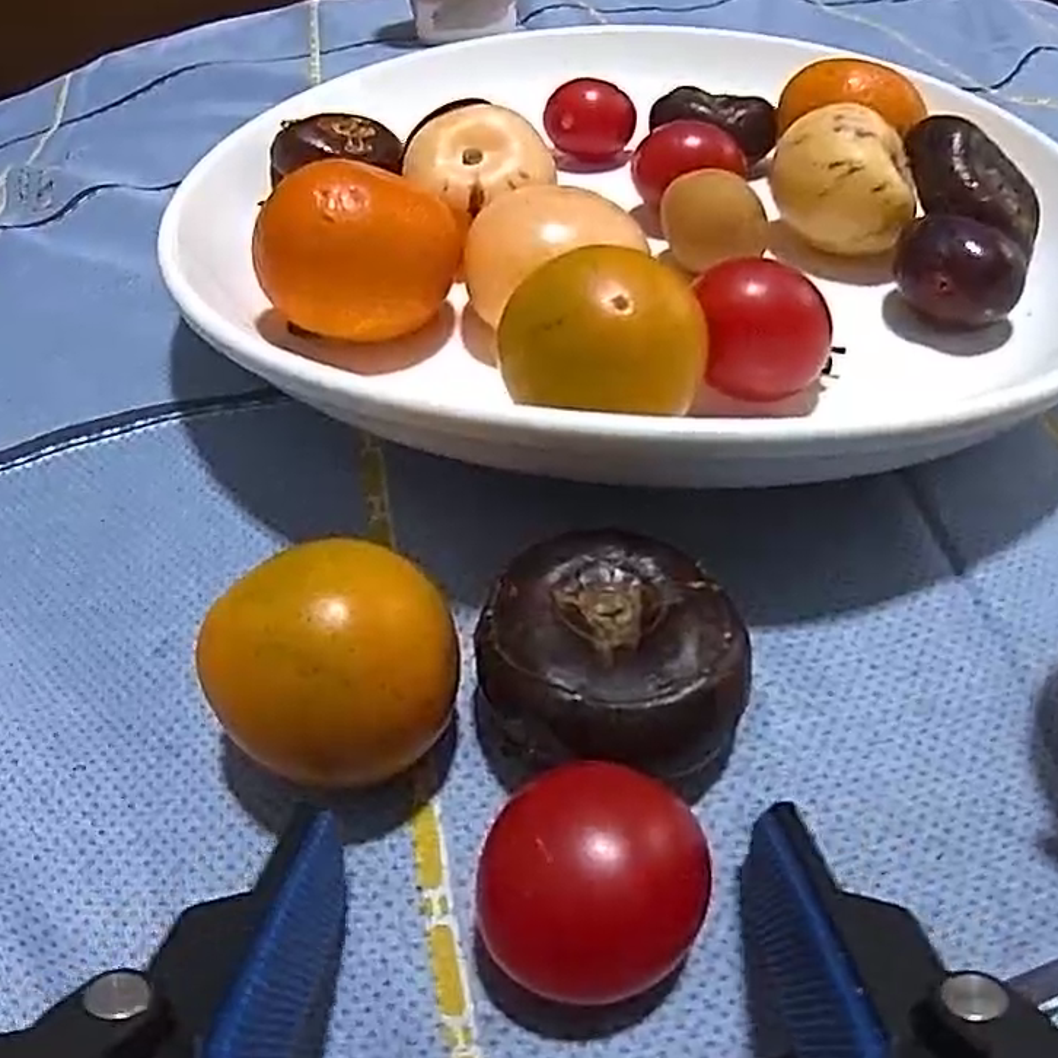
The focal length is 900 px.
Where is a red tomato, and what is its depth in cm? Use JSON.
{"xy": [592, 882], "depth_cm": 10.3}
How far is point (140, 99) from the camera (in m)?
0.391
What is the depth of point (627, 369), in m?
0.144
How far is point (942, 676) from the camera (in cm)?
14.6
